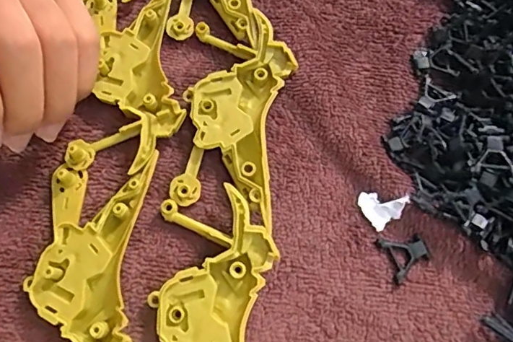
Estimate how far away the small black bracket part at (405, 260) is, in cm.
20.6
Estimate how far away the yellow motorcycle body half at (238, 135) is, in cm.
22.3
